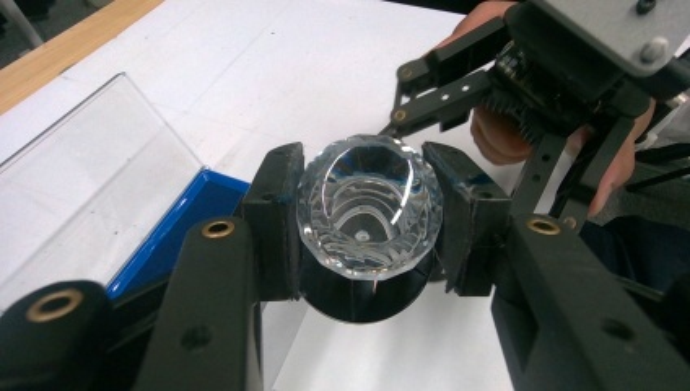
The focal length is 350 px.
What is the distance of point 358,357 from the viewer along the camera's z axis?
20.9 centimetres

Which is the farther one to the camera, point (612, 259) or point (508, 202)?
point (612, 259)

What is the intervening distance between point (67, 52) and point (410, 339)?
0.482 metres

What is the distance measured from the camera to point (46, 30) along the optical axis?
5.350 ft

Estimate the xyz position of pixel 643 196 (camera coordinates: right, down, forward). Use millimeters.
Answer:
(980, 1, 1152)

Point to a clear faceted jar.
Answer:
(370, 209)

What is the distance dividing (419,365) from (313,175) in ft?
0.530

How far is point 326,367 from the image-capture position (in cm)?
20.6

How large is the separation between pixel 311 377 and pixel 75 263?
17.9 centimetres

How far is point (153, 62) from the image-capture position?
37.5 centimetres

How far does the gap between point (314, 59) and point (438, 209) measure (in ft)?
1.094

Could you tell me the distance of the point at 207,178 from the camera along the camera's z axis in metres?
0.266

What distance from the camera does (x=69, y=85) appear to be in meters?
0.349

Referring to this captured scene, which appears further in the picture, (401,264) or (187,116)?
(187,116)

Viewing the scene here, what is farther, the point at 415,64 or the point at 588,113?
the point at 415,64

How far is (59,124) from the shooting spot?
0.190 metres

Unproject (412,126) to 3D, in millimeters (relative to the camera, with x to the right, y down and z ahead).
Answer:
(34, -35, 179)

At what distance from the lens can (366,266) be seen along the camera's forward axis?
0.089m
